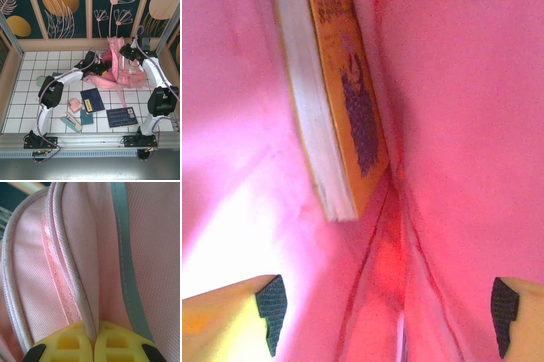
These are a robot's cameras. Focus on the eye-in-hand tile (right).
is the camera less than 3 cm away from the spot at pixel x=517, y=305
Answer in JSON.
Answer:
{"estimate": false}
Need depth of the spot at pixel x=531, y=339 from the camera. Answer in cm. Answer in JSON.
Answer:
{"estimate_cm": 6.8}
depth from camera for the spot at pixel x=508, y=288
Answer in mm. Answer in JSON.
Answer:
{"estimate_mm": 80}
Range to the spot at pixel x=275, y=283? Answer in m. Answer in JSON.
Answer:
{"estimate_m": 0.088}
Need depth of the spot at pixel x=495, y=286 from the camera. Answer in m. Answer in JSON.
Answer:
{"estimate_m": 0.089}
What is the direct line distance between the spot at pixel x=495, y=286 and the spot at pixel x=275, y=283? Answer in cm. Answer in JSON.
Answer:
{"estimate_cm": 6.6}
